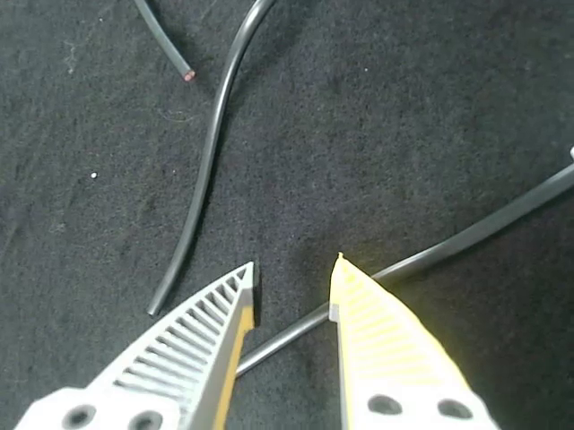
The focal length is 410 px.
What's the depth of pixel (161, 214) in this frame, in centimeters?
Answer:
around 15.4 cm
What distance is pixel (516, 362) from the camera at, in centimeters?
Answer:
around 11.6 cm
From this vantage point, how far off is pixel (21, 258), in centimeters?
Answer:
around 17.5 cm
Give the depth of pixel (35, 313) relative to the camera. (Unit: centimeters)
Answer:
around 17.2 cm
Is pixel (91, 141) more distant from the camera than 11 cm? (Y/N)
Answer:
Y
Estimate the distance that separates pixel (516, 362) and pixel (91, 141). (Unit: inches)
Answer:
around 6.5 in
